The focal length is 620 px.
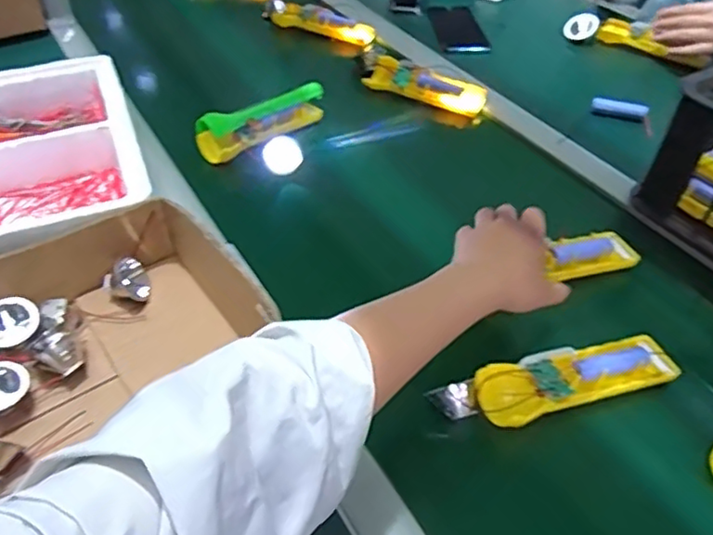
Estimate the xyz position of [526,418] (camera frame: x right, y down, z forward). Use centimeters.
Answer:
(12.8, 11.4, 47.7)

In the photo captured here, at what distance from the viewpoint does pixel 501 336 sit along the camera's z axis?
0.624m

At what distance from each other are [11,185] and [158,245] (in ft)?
0.632

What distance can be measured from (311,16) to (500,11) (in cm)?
34.7

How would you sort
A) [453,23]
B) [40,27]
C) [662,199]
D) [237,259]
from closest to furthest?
[237,259] → [662,199] → [40,27] → [453,23]

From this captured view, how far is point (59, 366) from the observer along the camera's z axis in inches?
18.80

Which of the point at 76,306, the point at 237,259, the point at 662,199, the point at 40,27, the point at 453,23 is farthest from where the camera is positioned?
the point at 453,23

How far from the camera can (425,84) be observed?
84.0 centimetres

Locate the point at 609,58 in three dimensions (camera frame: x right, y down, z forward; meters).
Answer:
(0.393, -0.326, 0.990)

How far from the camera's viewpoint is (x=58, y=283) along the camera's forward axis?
0.523 meters

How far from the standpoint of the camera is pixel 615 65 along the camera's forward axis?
0.986 metres

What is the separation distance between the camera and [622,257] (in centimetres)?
61.6

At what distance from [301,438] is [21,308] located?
323 mm

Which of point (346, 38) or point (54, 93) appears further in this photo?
point (346, 38)

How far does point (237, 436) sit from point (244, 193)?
0.487 meters

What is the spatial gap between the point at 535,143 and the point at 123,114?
1.664 ft

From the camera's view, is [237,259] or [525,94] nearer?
[237,259]

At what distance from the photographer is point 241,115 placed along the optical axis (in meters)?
0.736

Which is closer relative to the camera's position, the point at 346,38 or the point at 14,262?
the point at 14,262

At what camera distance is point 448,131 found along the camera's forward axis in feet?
2.767

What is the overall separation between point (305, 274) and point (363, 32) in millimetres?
412

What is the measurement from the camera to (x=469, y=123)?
0.840 m

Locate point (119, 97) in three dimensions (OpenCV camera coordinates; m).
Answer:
(-0.258, -0.185, 0.660)
